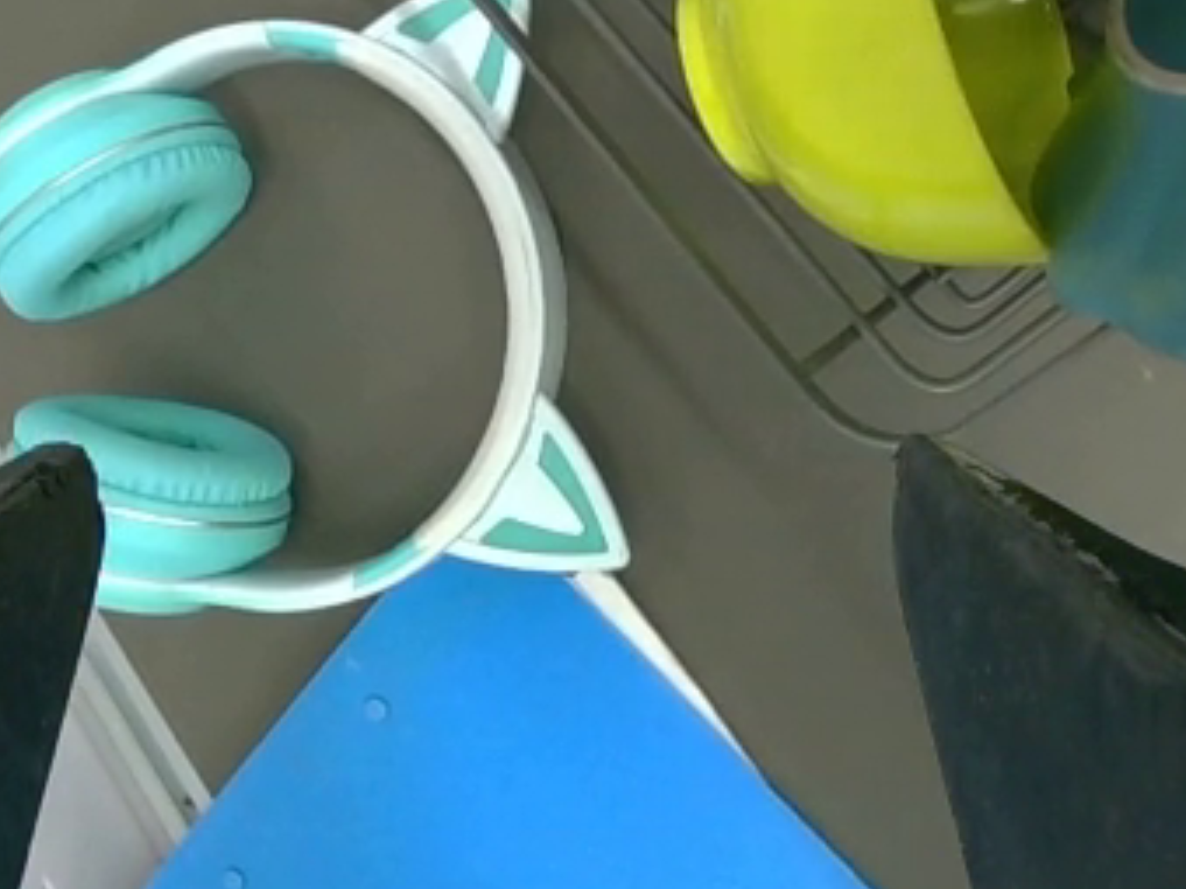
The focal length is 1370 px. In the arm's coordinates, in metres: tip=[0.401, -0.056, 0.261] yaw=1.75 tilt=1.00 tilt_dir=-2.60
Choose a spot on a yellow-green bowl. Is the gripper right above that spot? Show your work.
Yellow-green bowl: at (883, 22)
Spot straight below the gripper: (935, 402)
Error right in the picture: about 0.019 m (measured in the arm's xy plane; from this camera angle, the point appears left of the landing spot)
Error up in the picture: about 0.070 m
Picture right, in the arm's axes = (cos(yaw), sin(yaw)) = (cos(1.75), sin(1.75)) = (-0.178, 0.984)
Picture up, in the arm's axes = (-sin(yaw), cos(yaw)) = (-0.984, -0.178)
Move = error right * picture right + error up * picture up = 0.019 * (-0.178, 0.984) + 0.070 * (-0.984, -0.178) = (-0.072, 0.006) m
Goal = tip + move = (0.401, -0.056) + (-0.072, 0.006) = (0.329, -0.050) m
Length of the move = sqrt((-0.072)^2 + 0.006^2) = 0.072 m
Lined up (within 0.02 m)? 0.072 >= 0.02, so no
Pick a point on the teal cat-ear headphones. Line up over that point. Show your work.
Teal cat-ear headphones: at (194, 470)
Spot straight below the gripper: (935, 402)
Error right in the picture: about -0.199 m
Error up in the picture: about -0.021 m
Picture right, in the arm's axes = (cos(yaw), sin(yaw)) = (cos(1.75), sin(1.75)) = (-0.178, 0.984)
Picture up, in the arm's axes = (-sin(yaw), cos(yaw)) = (-0.984, -0.178)
Move = error right * picture right + error up * picture up = -0.199 * (-0.178, 0.984) + (-0.021) * (-0.984, -0.178) = (0.056, -0.192) m
Goal = tip + move = (0.401, -0.056) + (0.056, -0.192) = (0.457, -0.248) m
Length of the move = sqrt(0.056^2 + (-0.192)^2) = 0.200 m
Lined up already (within 0.02 m)? 0.200 >= 0.02, so no
